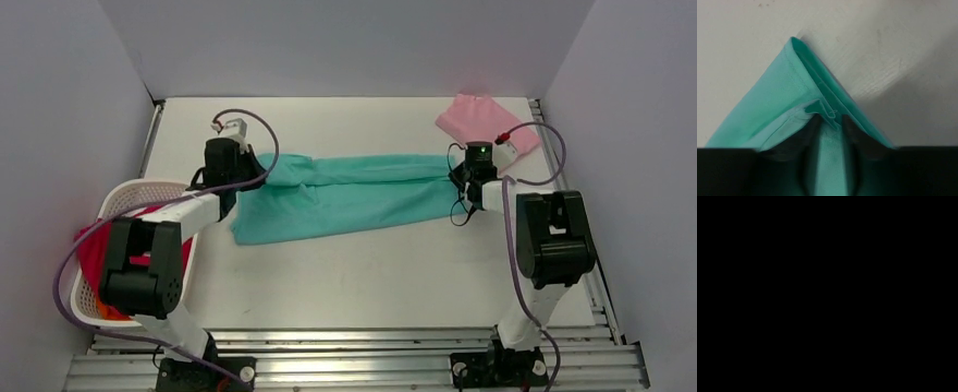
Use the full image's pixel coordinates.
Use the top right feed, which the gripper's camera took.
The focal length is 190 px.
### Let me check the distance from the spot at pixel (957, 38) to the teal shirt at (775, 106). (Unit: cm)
16.7 centimetres

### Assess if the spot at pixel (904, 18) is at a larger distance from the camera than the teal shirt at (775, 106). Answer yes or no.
No

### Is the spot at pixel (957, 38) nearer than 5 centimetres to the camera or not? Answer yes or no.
No

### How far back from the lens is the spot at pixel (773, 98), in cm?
19.9 centimetres

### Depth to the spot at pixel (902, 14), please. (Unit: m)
0.131 metres

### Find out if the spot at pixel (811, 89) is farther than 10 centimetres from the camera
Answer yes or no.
Yes

